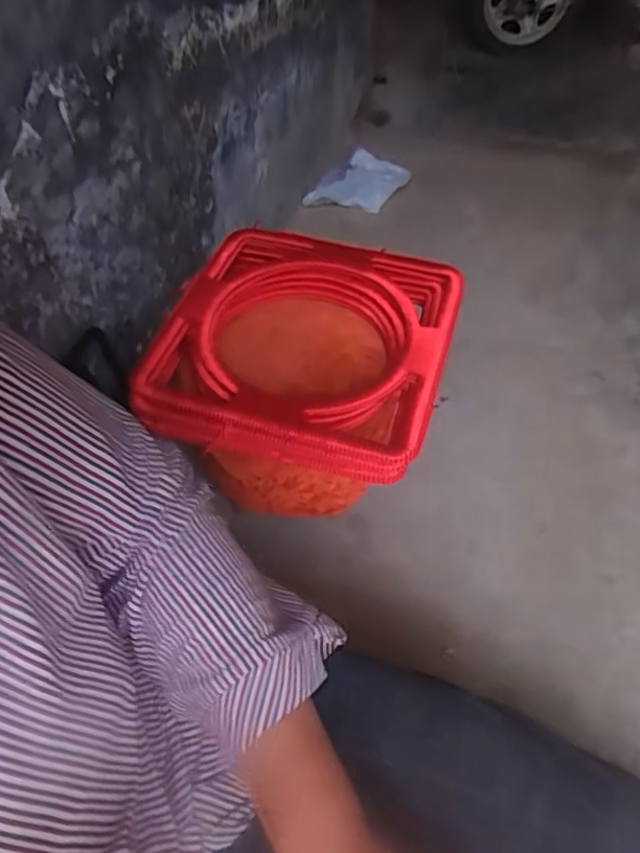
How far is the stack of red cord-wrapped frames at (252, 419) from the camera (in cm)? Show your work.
Edges: (152, 338), (436, 397)
Actual span ≈ 36.5 cm
Span in pixels = √((436 - 152)² + (397 - 338)²) = 290 px
Focal length ≈ 610 px
Distance = focal length × actual span / span in pixels = 610 × 36.5 / 290 = 76.8 cm
